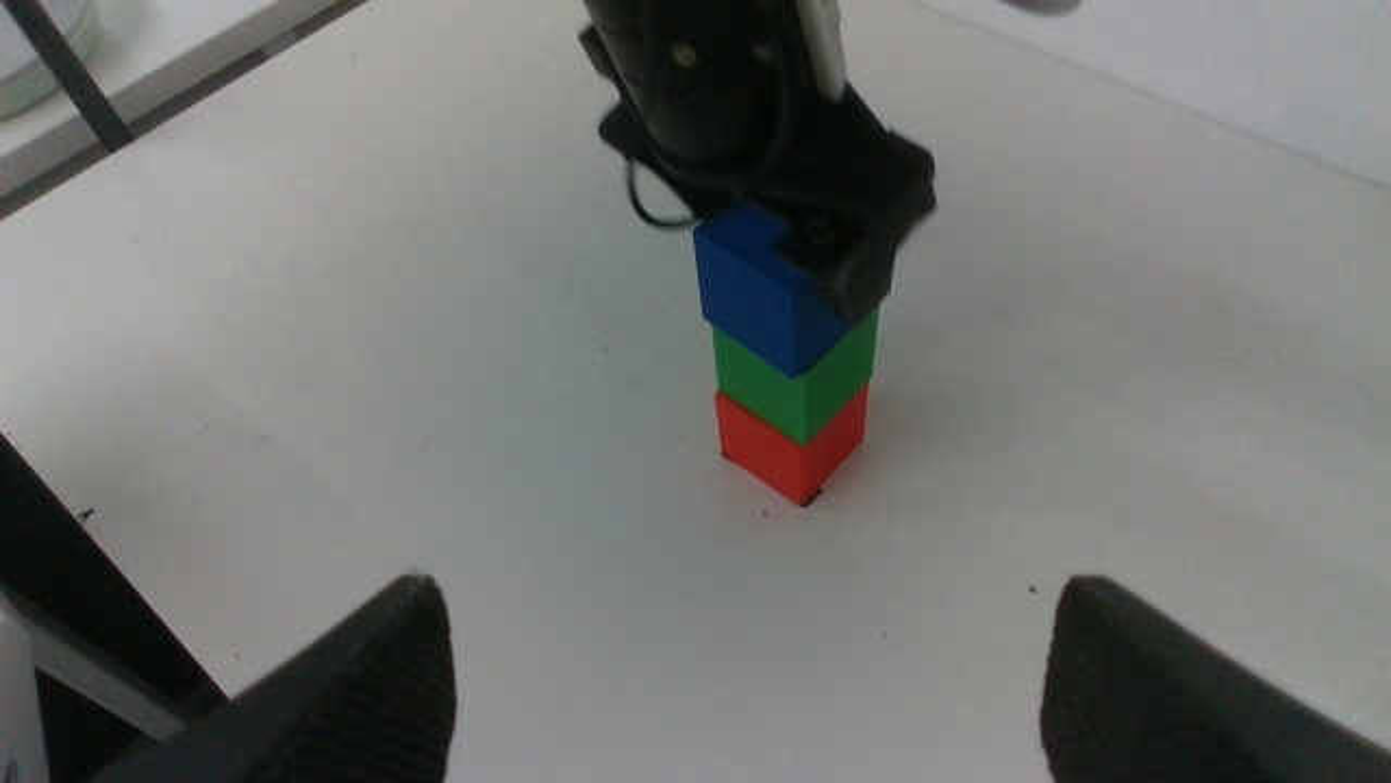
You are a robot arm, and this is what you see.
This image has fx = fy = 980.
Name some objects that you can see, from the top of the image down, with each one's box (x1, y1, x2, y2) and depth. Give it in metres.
green cube: [713, 311, 878, 446], 0.401 m
red cube: [715, 385, 867, 507], 0.442 m

